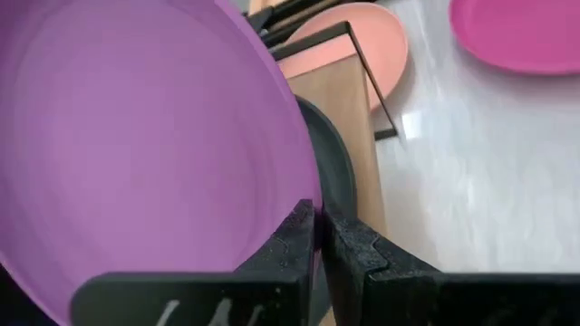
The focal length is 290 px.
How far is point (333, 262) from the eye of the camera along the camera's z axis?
0.09 metres

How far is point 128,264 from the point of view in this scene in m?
0.15

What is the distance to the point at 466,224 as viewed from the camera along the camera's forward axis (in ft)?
0.88

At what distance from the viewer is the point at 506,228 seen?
0.831ft

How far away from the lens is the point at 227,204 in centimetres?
13.1

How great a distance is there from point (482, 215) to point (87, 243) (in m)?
0.30

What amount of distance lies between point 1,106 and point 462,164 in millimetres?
343

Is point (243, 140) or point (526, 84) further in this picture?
point (526, 84)

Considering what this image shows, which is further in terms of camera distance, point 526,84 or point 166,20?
point 526,84

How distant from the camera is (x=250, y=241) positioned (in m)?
0.13

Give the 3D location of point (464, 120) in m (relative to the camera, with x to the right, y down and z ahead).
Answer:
(0.175, -0.046, 0.295)

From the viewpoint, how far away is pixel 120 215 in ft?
0.49

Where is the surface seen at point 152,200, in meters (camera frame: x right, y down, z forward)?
(-0.068, 0.017, 0.142)

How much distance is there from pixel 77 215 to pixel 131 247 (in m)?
0.04

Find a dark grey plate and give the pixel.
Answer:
(331,163)

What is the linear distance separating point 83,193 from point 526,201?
32.8cm

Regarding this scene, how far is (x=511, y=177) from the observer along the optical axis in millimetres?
262

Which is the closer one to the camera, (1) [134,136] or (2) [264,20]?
(1) [134,136]
